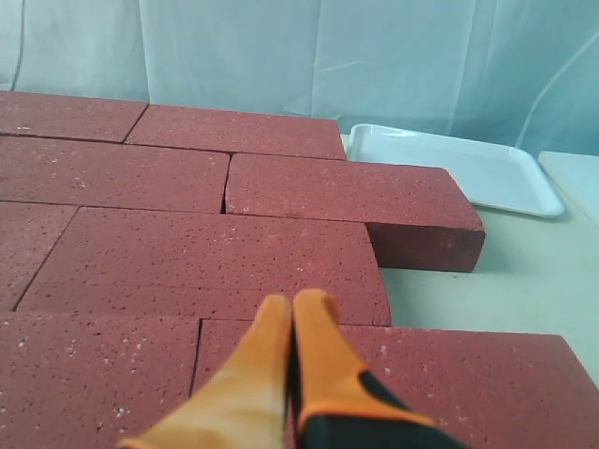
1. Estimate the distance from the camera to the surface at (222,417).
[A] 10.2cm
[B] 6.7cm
B
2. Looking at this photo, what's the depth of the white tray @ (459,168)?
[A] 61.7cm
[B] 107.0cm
A
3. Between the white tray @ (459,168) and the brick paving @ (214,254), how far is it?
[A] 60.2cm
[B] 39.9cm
B
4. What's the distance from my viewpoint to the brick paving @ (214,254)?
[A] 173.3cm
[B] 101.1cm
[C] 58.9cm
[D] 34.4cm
D
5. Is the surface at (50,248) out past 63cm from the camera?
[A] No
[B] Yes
A
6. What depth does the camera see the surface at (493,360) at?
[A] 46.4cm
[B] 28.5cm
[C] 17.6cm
B
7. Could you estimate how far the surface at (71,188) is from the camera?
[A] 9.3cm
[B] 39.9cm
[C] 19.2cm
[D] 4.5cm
B
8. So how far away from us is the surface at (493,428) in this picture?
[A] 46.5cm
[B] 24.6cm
B
